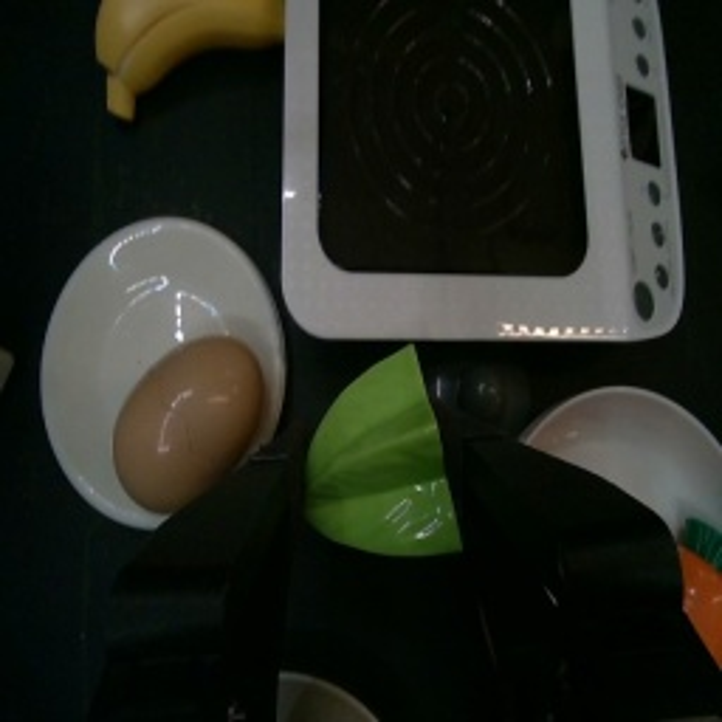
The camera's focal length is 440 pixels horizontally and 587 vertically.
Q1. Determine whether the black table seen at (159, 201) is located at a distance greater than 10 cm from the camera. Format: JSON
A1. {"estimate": true}

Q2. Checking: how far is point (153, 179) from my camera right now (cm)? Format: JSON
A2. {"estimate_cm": 20.8}

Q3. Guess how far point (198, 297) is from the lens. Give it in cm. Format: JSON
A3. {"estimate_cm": 19.4}

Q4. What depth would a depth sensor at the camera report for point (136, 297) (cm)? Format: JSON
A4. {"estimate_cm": 19.2}

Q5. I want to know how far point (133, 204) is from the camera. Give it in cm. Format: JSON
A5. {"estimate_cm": 20.6}

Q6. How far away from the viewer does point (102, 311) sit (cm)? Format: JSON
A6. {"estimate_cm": 19.1}

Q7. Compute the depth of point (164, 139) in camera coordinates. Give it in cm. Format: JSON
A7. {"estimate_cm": 21.1}

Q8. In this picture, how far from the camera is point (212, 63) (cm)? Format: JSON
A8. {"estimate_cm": 21.6}

